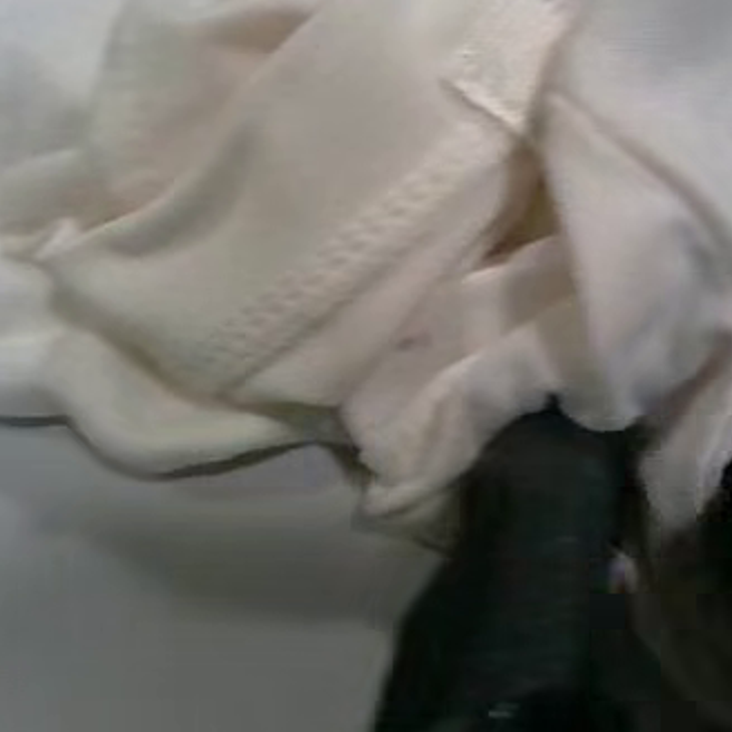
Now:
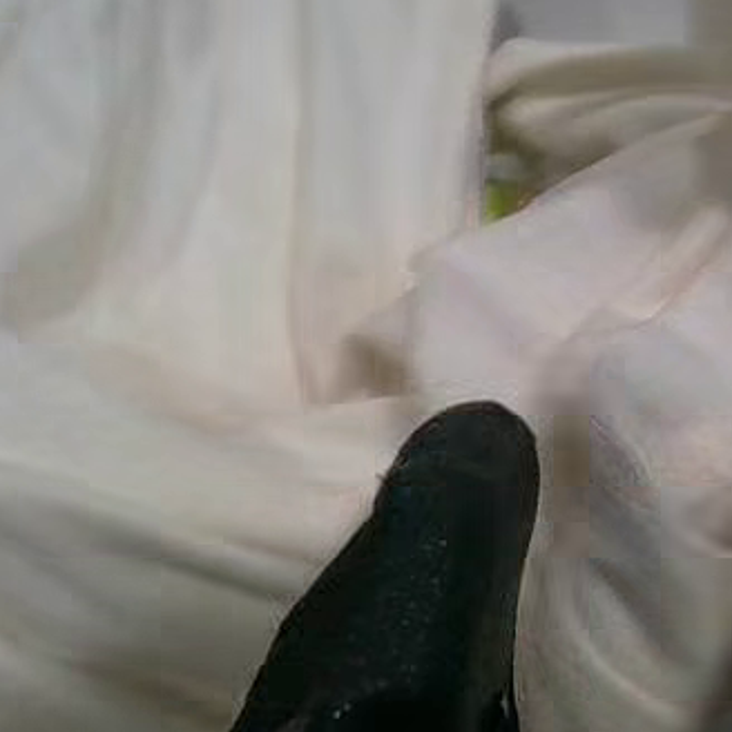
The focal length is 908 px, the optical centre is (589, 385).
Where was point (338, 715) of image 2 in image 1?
on the gripper
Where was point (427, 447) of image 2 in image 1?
on the gripper
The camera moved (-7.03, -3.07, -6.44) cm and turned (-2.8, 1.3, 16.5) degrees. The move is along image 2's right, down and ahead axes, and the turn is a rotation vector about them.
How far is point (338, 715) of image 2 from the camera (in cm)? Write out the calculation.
Same point in image 1: it moves with the camera, so can't triangulate
Depth ≈ 6.0 cm
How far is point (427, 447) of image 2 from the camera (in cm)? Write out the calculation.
Same point in image 1: it moves with the camera, so can't triangulate
Depth ≈ 8.6 cm
